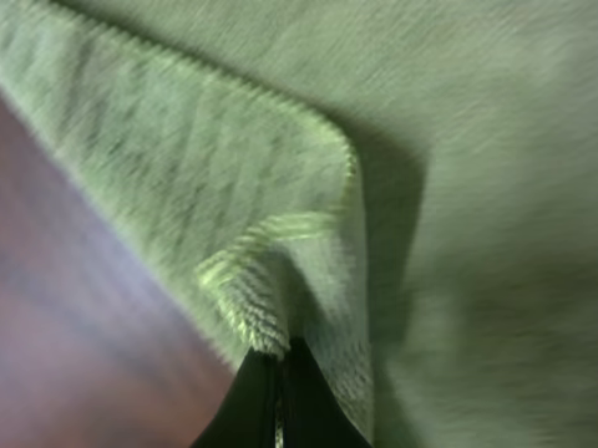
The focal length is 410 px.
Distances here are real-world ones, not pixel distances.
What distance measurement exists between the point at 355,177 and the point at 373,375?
0.191 feet

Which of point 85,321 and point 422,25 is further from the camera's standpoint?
point 85,321

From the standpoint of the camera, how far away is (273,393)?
0.073m

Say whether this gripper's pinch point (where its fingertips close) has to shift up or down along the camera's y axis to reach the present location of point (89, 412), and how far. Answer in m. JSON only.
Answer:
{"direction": "down", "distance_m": 0.040}

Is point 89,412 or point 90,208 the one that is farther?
point 89,412

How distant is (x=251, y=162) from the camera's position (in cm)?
11.0

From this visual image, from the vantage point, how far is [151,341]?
134 mm

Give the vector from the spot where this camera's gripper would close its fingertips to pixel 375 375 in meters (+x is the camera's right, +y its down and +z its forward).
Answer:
(0.028, 0.009, 0.023)

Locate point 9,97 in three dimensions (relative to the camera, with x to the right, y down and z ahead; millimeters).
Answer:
(-90, -39, 119)

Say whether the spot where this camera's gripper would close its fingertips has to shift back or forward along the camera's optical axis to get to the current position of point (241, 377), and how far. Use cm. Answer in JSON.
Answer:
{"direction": "back", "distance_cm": 2.2}

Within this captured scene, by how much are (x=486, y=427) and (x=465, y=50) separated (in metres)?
0.098

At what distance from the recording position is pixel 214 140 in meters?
0.110

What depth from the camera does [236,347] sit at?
0.413ft

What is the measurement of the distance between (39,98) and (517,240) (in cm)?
13.9

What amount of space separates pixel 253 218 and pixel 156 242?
33 mm

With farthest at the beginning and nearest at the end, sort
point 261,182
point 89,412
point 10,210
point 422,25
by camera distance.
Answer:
point 89,412
point 10,210
point 261,182
point 422,25

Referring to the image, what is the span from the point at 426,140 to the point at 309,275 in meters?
0.046

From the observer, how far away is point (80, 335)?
14.1 centimetres

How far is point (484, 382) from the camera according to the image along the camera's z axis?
4.31 inches

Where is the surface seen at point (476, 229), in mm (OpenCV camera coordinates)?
(43, 1, 100)

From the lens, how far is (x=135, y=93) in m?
0.111

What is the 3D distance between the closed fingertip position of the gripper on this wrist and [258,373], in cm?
2.2

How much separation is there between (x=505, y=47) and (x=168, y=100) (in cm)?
8.3

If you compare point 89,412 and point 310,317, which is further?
point 89,412

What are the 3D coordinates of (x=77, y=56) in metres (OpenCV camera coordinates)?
(-0.064, -0.048, 0.111)

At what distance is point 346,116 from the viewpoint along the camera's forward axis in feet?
0.325

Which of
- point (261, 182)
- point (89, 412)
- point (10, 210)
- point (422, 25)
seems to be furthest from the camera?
point (89, 412)
